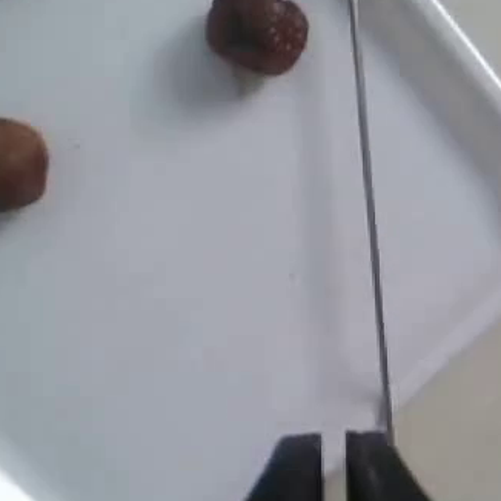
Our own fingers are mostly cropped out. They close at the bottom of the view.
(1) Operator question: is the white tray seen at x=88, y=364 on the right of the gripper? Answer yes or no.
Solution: no
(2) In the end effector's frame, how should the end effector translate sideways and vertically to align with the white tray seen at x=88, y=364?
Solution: Move the gripper 0.071 metres to the left and 0.028 metres down.
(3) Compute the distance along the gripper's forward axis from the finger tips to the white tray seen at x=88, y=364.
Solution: Something like 0.102 metres.
